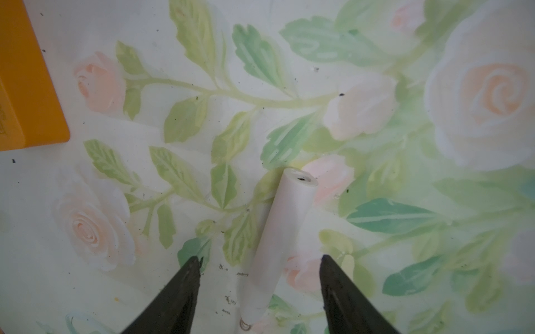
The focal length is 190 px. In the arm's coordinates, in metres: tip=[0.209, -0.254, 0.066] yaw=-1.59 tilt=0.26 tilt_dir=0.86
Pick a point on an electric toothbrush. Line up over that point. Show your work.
Electric toothbrush: at (285, 225)
Going straight down, the gripper lands at: (273, 221)
Gap right in the image ~ 0.008 m
Gap up in the image ~ -0.001 m
Image right, in the arm's axes = (cos(yaw), sin(yaw)) = (cos(-1.59), sin(-1.59)) = (-0.019, -1.000)
Image up, in the arm's axes = (-sin(yaw), cos(yaw)) = (1.000, -0.019)
Move = gap right * image right + gap up * image up = 0.008 * (-0.019, -1.000) + (-0.001) * (1.000, -0.019) = (-0.001, -0.008) m
Target = tip + move = (0.209, -0.254) + (-0.001, -0.008) = (0.208, -0.262) m
Length of the move = sqrt((-0.001)**2 + (-0.008)**2) = 0.008 m
Lined up before moving (within 0.02 m)? 0.008 < 0.02, so yes
